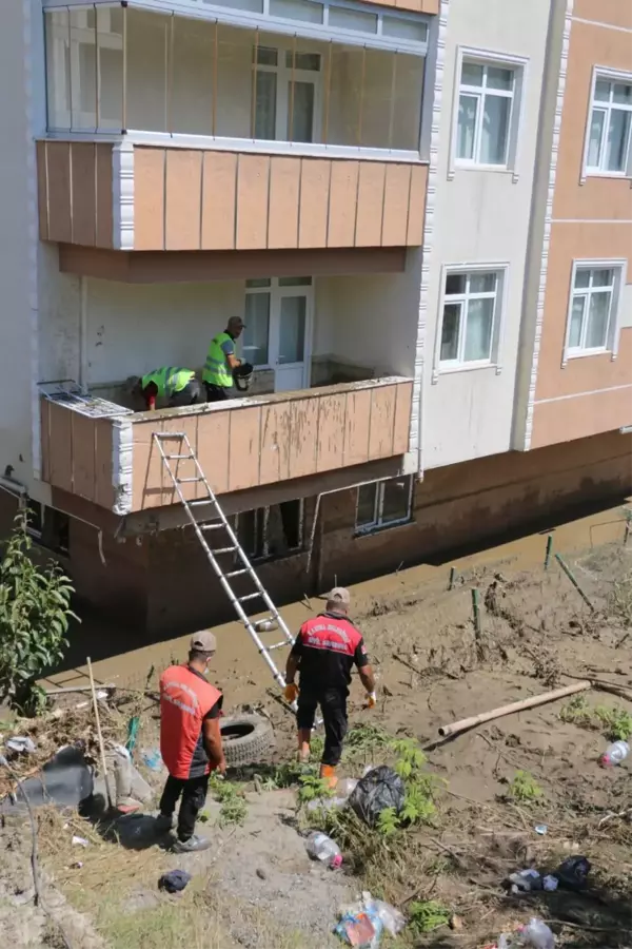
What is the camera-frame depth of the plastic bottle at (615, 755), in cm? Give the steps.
Opposite edges: (625, 741), (606, 767)
Real size parallel to the image plane: about 29.6 cm
Apparent size = sqrt((625 - 606)^2 + (767 - 741)^2) = 32 px
Focal length: about 1000 px
Depth = focal length * real size / apparent size = 1000 * 29.6 / 32 = 925.0 cm
